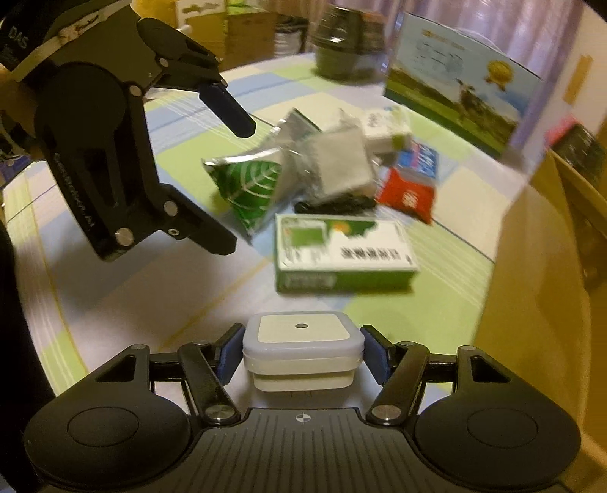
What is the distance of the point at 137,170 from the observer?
3.76 inches

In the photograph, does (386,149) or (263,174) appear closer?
(263,174)

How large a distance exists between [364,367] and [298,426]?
143mm

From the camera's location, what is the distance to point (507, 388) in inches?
2.22

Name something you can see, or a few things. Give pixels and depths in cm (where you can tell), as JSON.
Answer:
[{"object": "black cable", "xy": [334, 207]}, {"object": "foil snack bag", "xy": [252, 182], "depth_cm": 24.0}, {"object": "green spray box", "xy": [343, 252], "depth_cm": 20.9}, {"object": "white plug-in night light", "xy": [302, 351], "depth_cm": 10.8}, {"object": "checked tablecloth", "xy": [152, 303], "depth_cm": 19.3}, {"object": "red packet", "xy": [408, 195], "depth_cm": 28.1}]

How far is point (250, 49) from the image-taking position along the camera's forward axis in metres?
1.036

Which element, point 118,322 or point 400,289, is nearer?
point 118,322

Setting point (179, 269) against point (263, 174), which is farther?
point (263, 174)

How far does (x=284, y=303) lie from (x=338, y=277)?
4.5 cm

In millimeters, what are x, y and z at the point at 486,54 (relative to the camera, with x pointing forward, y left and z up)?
(300, -308, 347)

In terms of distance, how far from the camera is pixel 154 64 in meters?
0.113

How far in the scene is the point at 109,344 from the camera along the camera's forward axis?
0.549 ft

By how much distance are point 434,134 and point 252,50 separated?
1087mm

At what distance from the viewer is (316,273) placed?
0.663 ft

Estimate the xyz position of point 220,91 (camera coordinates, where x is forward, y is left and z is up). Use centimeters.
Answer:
(16.8, 5.7, 11.9)

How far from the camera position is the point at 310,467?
0.042 meters

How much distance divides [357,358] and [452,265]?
0.645 ft

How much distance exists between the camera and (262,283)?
0.714 ft
